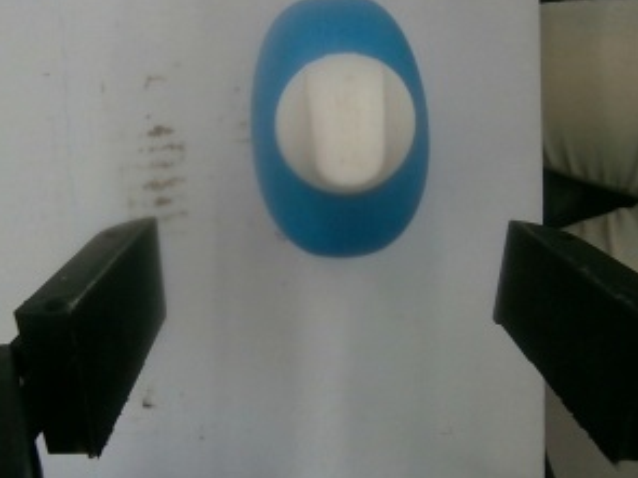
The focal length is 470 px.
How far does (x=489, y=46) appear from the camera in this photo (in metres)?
0.292

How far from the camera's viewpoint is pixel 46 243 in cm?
29.7

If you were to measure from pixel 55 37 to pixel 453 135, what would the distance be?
26.2 cm

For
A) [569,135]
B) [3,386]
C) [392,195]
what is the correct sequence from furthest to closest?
[569,135] > [392,195] > [3,386]

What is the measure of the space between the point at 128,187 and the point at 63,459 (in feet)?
0.627

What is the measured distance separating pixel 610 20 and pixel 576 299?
1.421 feet

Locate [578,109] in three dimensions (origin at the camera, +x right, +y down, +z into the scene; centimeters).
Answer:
(22.5, -11.3, 42.2)

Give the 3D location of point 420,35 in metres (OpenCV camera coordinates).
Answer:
(0.062, -0.125, 0.291)

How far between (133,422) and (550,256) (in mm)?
299

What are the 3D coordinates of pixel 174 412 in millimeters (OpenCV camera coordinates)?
(-96, 114, 305)

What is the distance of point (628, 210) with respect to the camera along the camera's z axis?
0.465m

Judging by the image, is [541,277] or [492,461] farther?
[492,461]

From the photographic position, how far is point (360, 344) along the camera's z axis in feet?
0.993

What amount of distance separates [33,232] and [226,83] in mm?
161

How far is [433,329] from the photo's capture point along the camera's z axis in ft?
0.992

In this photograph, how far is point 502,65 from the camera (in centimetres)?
29.2

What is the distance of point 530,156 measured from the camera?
0.296m

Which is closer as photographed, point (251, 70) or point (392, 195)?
point (392, 195)

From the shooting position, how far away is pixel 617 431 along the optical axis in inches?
2.95

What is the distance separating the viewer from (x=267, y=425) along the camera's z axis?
30.6cm

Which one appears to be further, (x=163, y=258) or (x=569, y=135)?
(x=569, y=135)

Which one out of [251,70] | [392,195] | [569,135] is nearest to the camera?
[392,195]

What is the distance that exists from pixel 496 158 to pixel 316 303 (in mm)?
143
